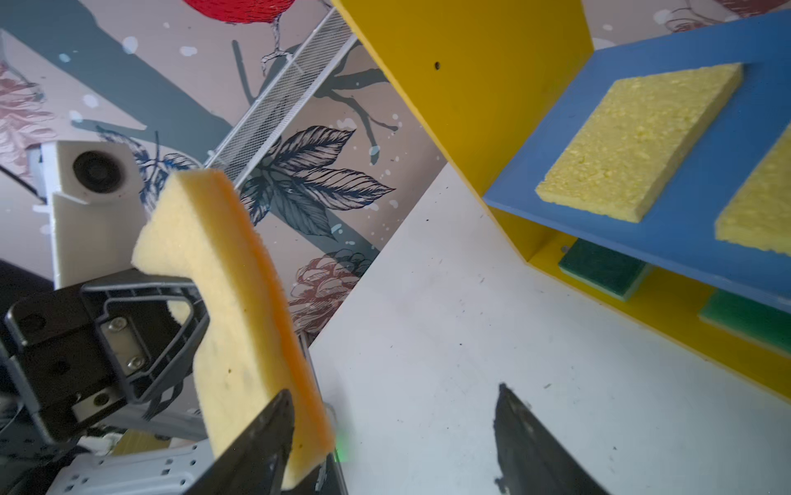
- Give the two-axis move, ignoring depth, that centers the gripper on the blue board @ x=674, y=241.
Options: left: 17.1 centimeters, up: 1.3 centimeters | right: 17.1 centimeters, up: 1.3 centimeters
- right: 17.1 centimeters, up: 1.3 centimeters
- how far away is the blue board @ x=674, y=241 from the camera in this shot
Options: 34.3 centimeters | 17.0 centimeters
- 17.0 centimeters
